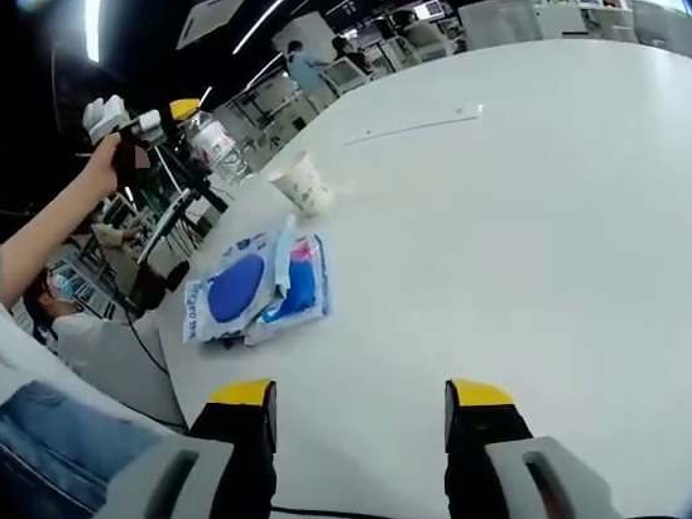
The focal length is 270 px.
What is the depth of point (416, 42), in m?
1.913
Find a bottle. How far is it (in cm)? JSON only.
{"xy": [212, 143], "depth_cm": 32.1}
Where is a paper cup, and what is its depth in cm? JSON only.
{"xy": [302, 182], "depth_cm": 34.6}
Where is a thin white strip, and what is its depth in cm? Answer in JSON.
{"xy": [411, 126], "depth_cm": 41.3}
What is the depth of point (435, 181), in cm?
28.2
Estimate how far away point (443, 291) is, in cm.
19.4
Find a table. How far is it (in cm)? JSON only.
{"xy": [543, 221], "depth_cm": 17.4}
